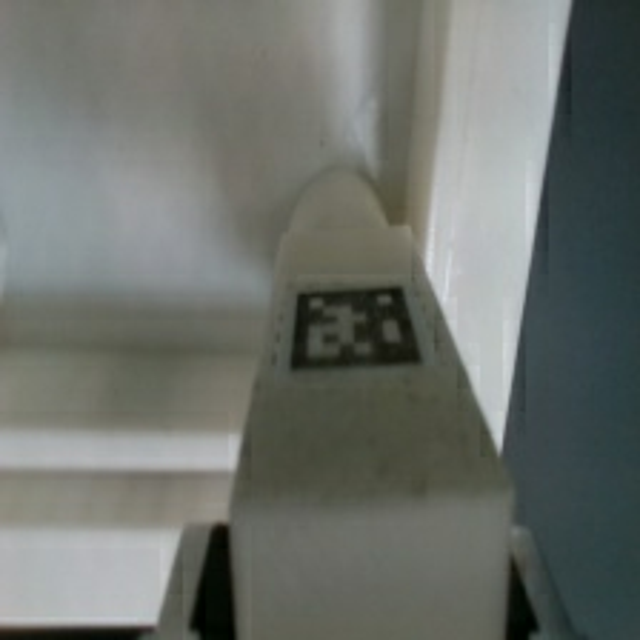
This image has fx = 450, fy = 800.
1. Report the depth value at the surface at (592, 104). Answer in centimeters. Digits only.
13.2
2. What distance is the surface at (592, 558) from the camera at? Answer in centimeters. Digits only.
17.5
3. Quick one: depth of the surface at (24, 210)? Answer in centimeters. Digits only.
12.7
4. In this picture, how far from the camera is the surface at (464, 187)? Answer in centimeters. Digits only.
10.6
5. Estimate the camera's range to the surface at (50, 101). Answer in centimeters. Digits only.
12.1
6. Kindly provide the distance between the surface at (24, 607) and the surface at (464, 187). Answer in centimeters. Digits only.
13.6
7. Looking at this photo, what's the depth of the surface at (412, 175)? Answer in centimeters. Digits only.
12.4
